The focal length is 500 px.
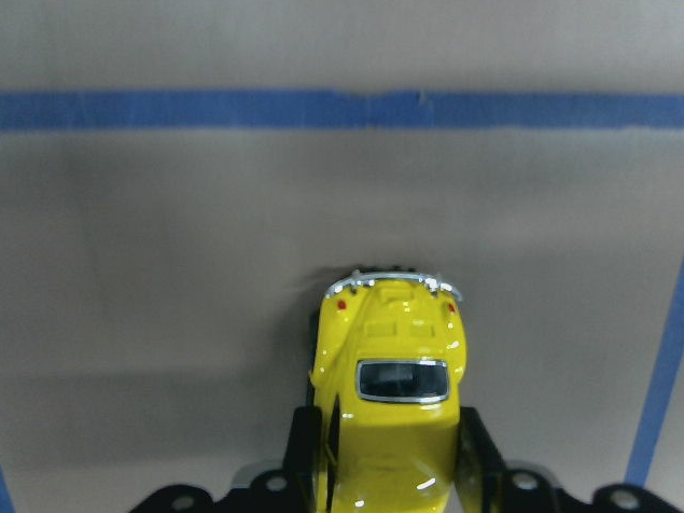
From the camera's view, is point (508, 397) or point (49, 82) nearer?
point (49, 82)

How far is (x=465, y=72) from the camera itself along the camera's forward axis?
14.3cm

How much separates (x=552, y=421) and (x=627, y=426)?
3.3 centimetres

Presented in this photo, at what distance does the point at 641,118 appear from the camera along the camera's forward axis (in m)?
0.153

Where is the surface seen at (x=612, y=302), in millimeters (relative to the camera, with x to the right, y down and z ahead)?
(96, 16, 176)

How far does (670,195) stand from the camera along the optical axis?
0.163 m

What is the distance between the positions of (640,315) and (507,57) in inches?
4.15

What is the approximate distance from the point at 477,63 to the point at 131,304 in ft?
0.428

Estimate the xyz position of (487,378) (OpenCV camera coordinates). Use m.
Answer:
(0.053, 0.045, 0.183)

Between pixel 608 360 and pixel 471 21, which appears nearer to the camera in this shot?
pixel 471 21

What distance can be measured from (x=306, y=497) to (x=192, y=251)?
0.082 m

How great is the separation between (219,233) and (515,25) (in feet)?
0.347

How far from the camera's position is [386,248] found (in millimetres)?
162

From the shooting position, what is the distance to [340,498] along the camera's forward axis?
0.435 feet

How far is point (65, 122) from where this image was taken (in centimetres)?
14.1

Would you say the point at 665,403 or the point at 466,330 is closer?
the point at 466,330

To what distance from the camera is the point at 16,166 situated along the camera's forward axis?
0.471ft

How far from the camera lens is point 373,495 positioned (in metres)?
0.133

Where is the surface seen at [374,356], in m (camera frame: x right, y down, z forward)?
(0.009, 0.027, 0.136)

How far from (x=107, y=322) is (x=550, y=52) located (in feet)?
0.529

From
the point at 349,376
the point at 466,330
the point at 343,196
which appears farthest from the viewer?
the point at 466,330

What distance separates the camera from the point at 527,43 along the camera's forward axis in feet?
0.464

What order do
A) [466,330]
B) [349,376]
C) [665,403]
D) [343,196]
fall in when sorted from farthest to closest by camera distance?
1. [665,403]
2. [466,330]
3. [343,196]
4. [349,376]
